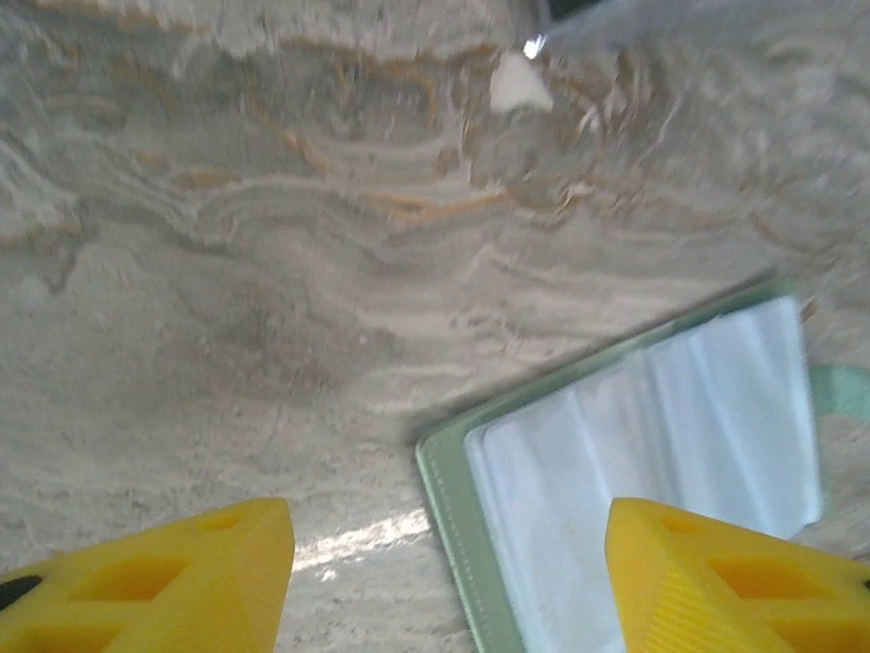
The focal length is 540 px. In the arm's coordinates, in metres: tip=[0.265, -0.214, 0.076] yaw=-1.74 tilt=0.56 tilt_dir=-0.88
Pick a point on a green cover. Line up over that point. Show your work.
Green cover: pixel (840, 388)
Going straight down, the gripper lands at: (365, 445)
Gap right in the picture ≈ 0.205 m
Gap up in the picture ≈ 0.005 m
Picture right, in the arm's axes = (cos(yaw), sin(yaw)) = (cos(-1.74), sin(-1.74)) = (-0.168, -0.986)
Picture up, in the arm's axes = (-sin(yaw), cos(yaw)) = (0.986, -0.168)
Move = gap right × picture right + gap up × picture up = 0.205 × (-0.168, -0.986) + 0.005 × (0.986, -0.168) = (-0.030, -0.203) m
Goal = tip + move = (0.265, -0.214) + (-0.030, -0.203) = (0.235, -0.417) m
Length of the move = √((-0.030)² + (-0.203)²) = 0.205 m
Already lined up (within 0.02 m)? 0.205 ≥ 0.02, so no
